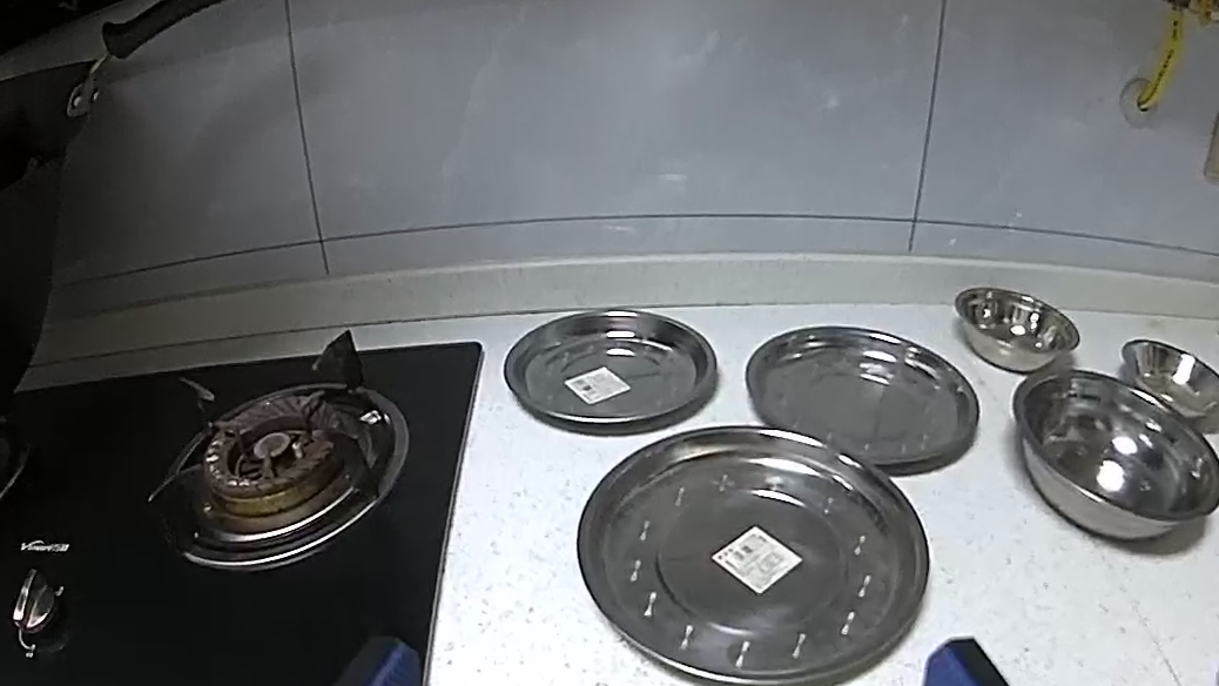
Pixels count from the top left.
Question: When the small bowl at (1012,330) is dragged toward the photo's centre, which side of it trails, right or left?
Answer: Right.

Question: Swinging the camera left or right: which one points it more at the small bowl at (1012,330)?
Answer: Right.

